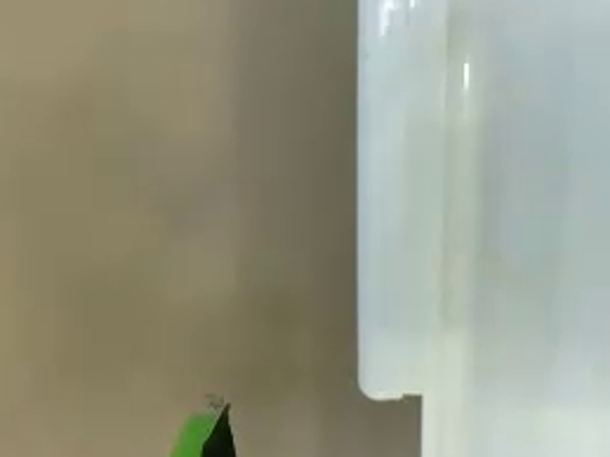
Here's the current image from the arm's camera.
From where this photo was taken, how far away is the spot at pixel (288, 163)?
Looks like 21.4cm.
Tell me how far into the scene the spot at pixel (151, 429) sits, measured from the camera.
Looks like 24.8cm.
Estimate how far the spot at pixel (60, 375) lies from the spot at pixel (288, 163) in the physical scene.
Just about 9.7cm.
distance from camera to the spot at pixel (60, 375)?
Close to 24.6cm.
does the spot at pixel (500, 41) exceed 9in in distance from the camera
No.
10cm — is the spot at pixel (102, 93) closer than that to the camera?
No.
